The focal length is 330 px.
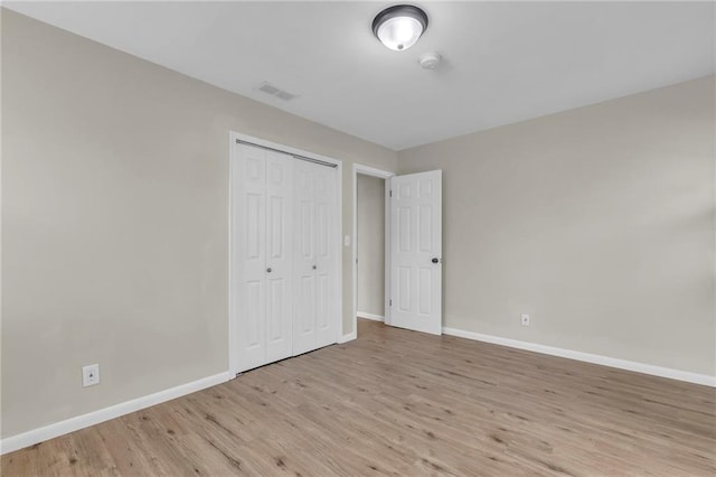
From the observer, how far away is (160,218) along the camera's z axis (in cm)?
250

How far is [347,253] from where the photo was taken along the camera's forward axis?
13.1ft

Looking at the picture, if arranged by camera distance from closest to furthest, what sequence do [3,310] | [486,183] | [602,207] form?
1. [3,310]
2. [602,207]
3. [486,183]

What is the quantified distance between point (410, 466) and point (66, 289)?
232 centimetres

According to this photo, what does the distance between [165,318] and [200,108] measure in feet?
5.63

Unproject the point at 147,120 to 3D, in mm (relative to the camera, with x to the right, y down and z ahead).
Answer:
(-1561, -873, 2436)

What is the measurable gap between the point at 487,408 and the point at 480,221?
228 centimetres

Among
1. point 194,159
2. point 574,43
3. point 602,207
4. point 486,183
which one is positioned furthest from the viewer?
point 486,183

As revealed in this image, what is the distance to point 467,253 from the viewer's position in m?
4.15

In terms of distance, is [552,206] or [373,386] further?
[552,206]

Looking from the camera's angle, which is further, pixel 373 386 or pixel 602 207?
pixel 602 207

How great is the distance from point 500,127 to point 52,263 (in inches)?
168

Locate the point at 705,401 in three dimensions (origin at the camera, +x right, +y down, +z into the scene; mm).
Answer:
(2589, 1213, 2453)

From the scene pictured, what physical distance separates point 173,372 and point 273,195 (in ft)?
5.68

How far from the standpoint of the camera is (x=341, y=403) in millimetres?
2430

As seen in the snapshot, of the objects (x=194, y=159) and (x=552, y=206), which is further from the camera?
(x=552, y=206)

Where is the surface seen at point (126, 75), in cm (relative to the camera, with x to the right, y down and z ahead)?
(-165, -116, 235)

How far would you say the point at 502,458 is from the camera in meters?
1.80

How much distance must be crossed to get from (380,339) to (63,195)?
3282 mm

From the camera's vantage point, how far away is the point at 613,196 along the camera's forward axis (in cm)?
315

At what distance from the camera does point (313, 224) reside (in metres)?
3.67

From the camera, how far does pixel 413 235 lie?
14.7 feet

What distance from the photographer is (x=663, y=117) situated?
9.56 ft
